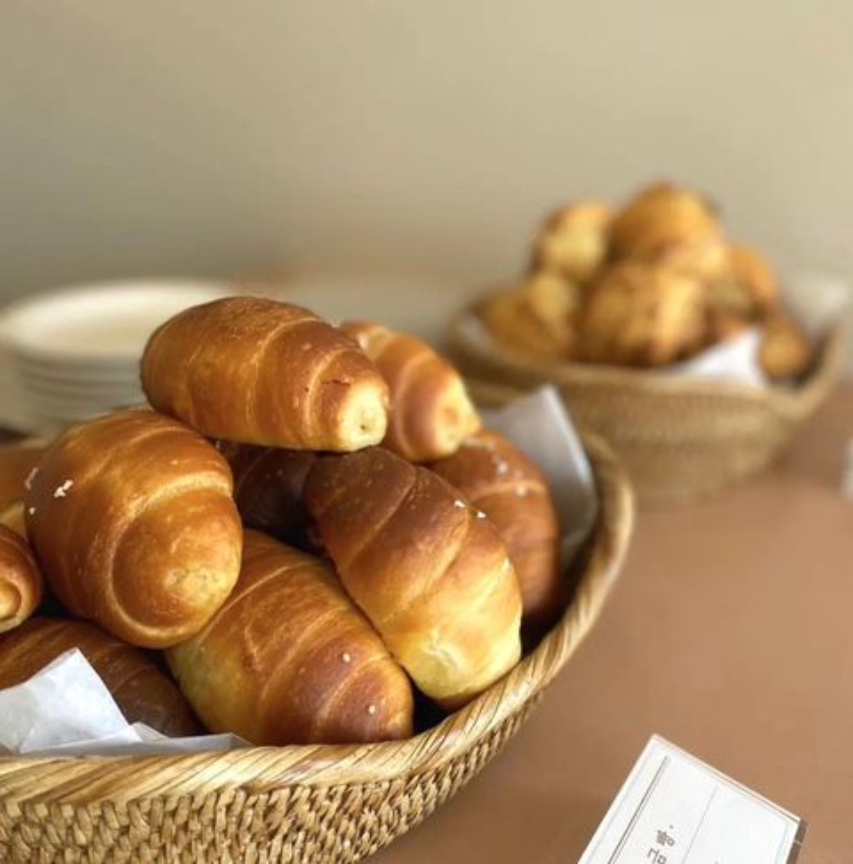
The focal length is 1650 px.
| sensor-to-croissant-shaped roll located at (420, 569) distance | 77 cm. |
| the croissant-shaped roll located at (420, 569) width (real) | 7 cm. |
